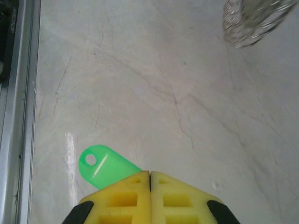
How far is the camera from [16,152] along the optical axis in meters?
0.179

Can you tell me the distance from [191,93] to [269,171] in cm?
10.4

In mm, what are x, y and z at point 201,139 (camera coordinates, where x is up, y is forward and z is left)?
(-26, 179, -53)

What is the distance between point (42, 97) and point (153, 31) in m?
0.158

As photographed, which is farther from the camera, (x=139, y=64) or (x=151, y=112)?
(x=139, y=64)

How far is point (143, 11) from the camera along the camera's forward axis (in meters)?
0.258

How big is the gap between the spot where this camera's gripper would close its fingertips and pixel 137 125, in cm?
9.7

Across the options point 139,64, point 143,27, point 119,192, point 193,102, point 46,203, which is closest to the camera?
point 119,192

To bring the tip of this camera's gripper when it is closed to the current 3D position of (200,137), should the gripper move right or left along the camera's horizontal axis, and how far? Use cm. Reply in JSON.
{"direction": "right", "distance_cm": 5.1}

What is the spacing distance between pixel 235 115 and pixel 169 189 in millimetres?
145

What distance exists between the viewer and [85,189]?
162mm

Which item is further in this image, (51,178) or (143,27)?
(143,27)

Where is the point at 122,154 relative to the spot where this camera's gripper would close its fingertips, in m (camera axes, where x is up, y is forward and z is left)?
(-0.005, 0.082, 0.025)

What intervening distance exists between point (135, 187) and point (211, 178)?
0.114m

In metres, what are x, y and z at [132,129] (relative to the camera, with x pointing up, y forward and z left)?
(-0.017, 0.185, 0.014)

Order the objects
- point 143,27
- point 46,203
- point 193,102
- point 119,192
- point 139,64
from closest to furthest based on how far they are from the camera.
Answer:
1. point 119,192
2. point 46,203
3. point 193,102
4. point 139,64
5. point 143,27

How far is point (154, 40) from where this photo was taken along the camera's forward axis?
0.768ft

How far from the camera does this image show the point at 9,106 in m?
0.200

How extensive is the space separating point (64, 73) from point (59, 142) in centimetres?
8.5

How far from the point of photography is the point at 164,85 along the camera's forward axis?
0.674 ft

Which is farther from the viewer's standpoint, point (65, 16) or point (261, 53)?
point (65, 16)

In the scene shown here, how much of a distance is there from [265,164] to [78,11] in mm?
300

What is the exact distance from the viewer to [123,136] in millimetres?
182

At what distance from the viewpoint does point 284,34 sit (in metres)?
0.233

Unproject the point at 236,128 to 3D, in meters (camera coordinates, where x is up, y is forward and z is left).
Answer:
(-0.015, 0.183, -0.089)

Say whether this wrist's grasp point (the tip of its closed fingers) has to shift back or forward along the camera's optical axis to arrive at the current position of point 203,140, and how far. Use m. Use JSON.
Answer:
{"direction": "forward", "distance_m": 0.085}

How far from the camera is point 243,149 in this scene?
17.4 centimetres
